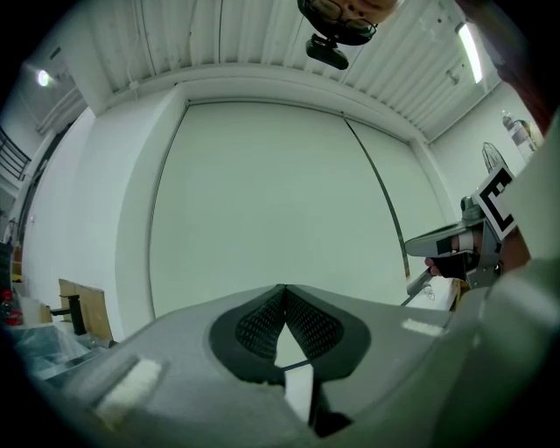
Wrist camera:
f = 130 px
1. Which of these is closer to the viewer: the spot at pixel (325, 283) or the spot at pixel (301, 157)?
The spot at pixel (325, 283).
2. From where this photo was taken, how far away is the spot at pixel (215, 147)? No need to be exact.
78 centimeters.
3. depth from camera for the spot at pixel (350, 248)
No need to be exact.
76 centimeters.
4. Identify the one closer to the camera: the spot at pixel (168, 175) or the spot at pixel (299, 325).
The spot at pixel (299, 325).
